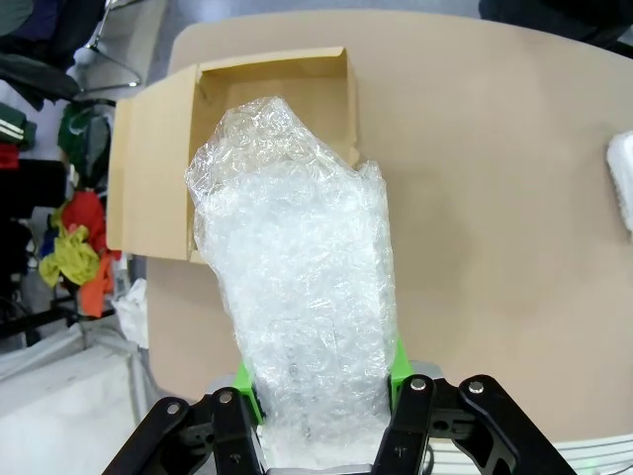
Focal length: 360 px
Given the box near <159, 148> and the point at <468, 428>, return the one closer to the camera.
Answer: The point at <468, 428> is in front.
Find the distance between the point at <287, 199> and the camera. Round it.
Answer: 10 cm, roughly.
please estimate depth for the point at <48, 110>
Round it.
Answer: Somewhere near 157 cm.
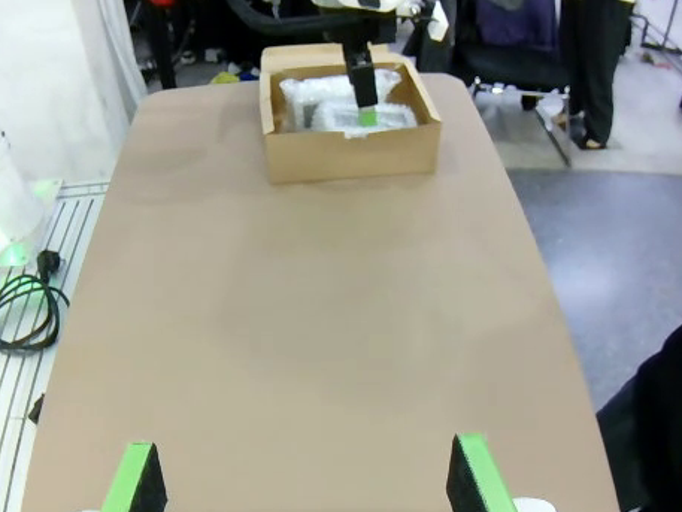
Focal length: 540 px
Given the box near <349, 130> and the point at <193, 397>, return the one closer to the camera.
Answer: The point at <193, 397> is in front.
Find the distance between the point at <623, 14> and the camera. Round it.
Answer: 189 cm, roughly.
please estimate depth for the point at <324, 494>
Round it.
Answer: Somewhere near 47 cm.
